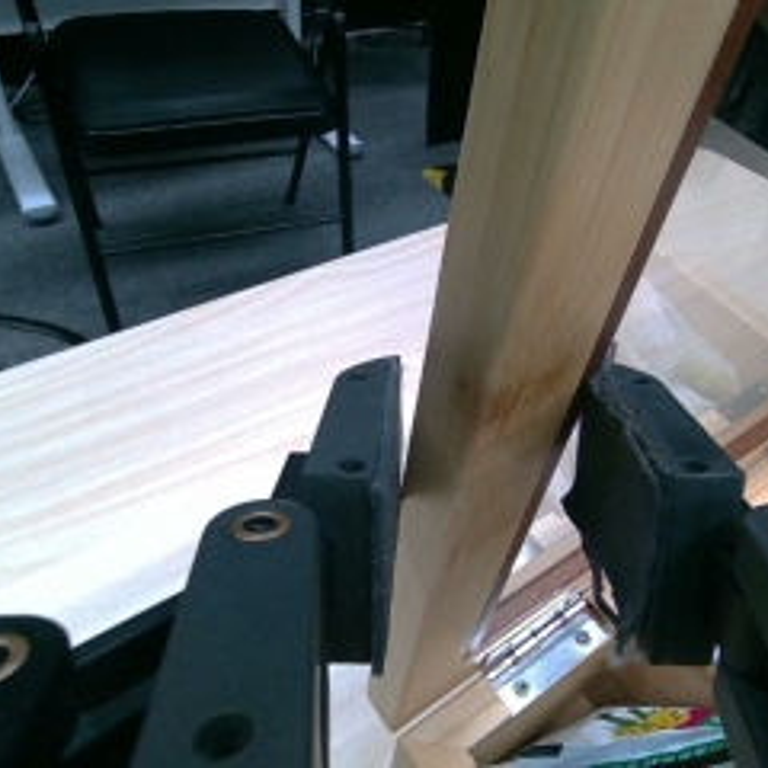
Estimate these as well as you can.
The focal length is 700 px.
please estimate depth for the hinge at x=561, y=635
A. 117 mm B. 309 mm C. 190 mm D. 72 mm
C
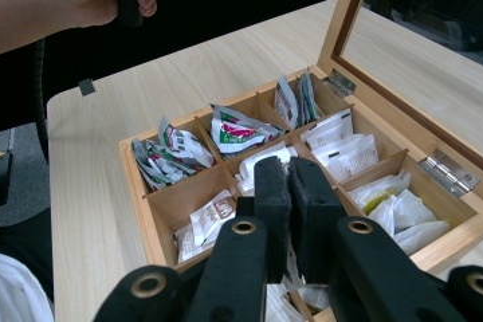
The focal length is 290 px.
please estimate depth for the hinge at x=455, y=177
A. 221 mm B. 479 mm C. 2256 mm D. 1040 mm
A
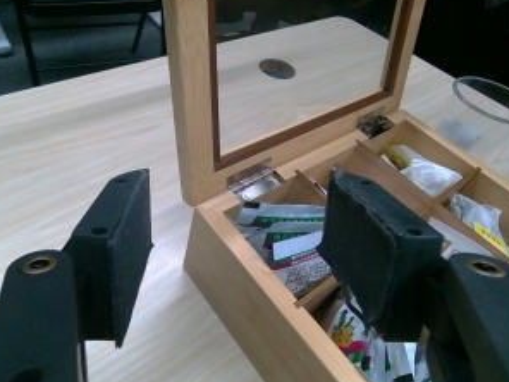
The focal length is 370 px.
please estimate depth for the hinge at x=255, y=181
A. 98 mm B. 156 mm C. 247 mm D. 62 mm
C
